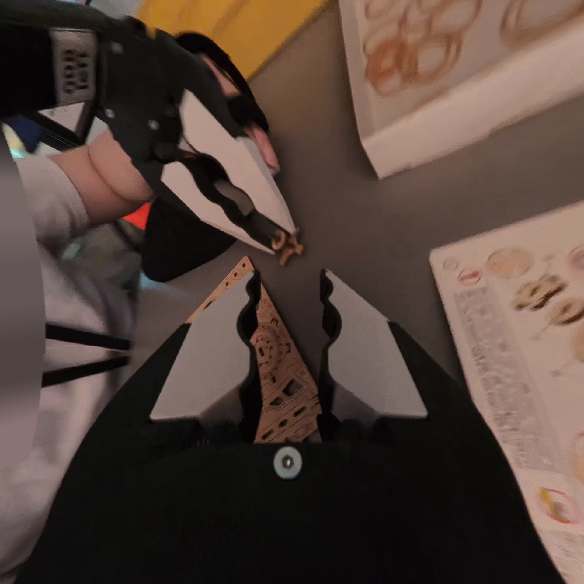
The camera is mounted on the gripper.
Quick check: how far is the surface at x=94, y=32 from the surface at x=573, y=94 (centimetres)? The distance from the surface at x=94, y=32 to the surface at x=573, y=94 is 25cm.
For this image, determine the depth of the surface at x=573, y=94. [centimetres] The surface at x=573, y=94 has a depth from the camera of 11cm.
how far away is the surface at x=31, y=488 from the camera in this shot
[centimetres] The distance from the camera to the surface at x=31, y=488 is 22cm.
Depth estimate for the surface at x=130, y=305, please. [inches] The surface at x=130, y=305 appears at a camera distance of 14in.
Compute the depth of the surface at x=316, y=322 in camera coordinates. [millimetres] The distance between the lens and the surface at x=316, y=322 is 167mm.
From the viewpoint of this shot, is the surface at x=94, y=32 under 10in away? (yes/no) Yes.
